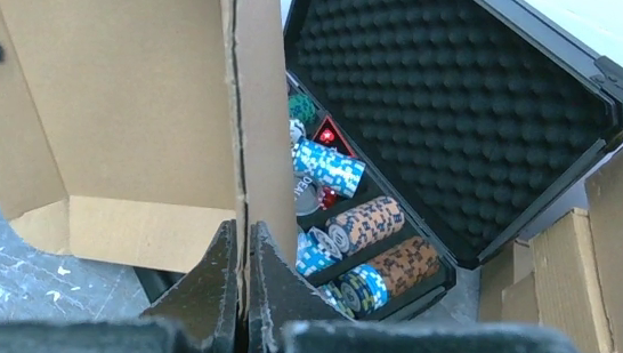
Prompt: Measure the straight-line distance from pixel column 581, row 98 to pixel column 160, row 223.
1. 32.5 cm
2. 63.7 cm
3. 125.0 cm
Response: 1

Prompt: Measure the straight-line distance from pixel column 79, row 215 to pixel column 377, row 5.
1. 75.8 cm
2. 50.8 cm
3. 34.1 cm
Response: 3

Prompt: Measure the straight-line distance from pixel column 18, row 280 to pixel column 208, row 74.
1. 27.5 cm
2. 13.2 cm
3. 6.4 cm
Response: 1

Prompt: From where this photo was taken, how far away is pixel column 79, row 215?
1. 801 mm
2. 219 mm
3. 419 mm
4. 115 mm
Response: 3

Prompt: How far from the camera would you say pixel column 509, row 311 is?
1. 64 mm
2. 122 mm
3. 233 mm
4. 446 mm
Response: 4

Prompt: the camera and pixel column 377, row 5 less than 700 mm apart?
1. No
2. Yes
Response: 2

